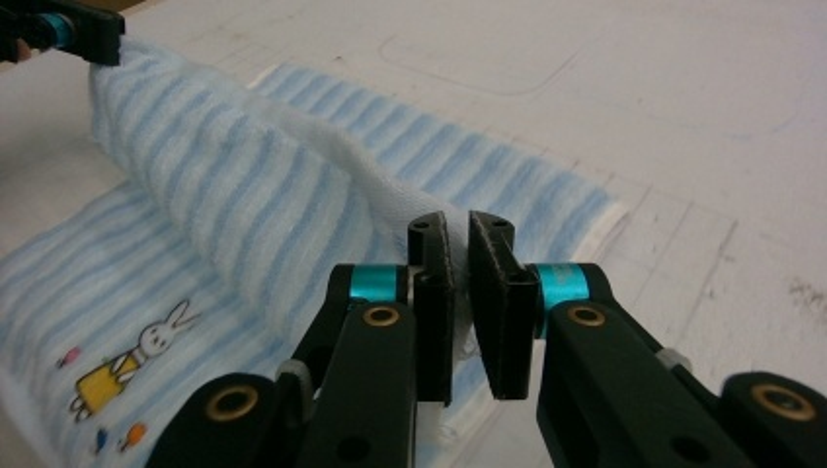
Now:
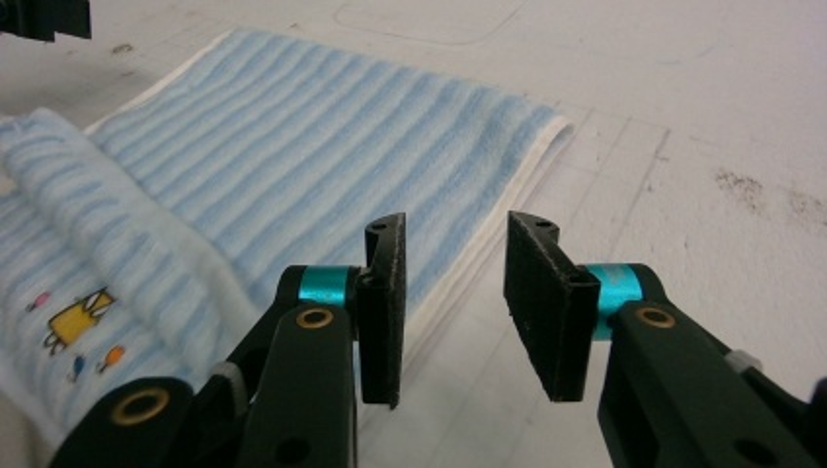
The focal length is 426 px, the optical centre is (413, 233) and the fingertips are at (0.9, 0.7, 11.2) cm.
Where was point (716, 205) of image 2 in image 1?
[790, 325]
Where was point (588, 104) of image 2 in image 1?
[645, 180]
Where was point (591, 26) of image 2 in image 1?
[653, 85]
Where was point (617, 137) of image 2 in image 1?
[676, 225]
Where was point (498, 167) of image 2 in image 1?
[545, 258]
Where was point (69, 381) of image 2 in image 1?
[91, 453]
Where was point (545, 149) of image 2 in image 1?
[597, 243]
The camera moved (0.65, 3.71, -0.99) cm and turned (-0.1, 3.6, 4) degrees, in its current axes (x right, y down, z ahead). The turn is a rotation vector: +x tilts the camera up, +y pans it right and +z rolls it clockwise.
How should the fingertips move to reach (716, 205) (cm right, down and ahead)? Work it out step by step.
Match in image 1: (790, 325)
Lens distortion: small
Corrected for the turn = (790, 325) rotated by (0.1, -3.6, -4) degrees = (750, 295)
Disparity in y = 295 - 205 = 90 px
Pixels from centre = 295 - 233 = 62 px
Depth = (focal length · move down - pixels from centre · move ahead) / disparity = (426 · 3.71 - 62 · (-0.99)) / 90 = (1580.46 - (-61.38)) / 90 = 1641.84 / 90 = 18.2 cm
Right of the camera ≈ 13.1 cm
Down from the camera ≈ -1.2 cm
From the fingertips = (right, down, depth) - fingertips = (13.1, -1.2, 18.2) - (0.9, 0.7, 11.2) = (12.2, -1.9, 7.0) cm
If I closed now, would that point be between the fingertips? no
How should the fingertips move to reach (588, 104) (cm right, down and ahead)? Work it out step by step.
Match in image 1: (645, 180)
Lens distortion: small
Corrected for the turn = (645, 180) rotated by (0.1, -3.6, -4) degrees = (607, 166)
Disparity in y = 166 - 104 = 62 px
Pixels from centre = 166 - 233 = -67 px
Depth = (focal length · move down - pixels from centre · move ahead) / disparity = (426 · 3.71 - (-67) · (-0.99)) / 62 = (1580.46 - 66.33) / 62 = 1514.13 / 62 = 24.4 cm
Right of the camera = (x - centre x) · depth / focal length = (588 - 413) · 24.4 / 426 = 10.0 cm
Down from the camera = (y - centre y) · depth / focal length = (104 - 233) · 24.4 / 426 = -7.4 cm
From the fingertips = (right, down, depth) - fingertips = (10.0, -7.4, 24.4) - (0.9, 0.7, 11.2) = (9.1, -8.1, 13.2) cm
If I closed now, would that point be between the fingertips? no
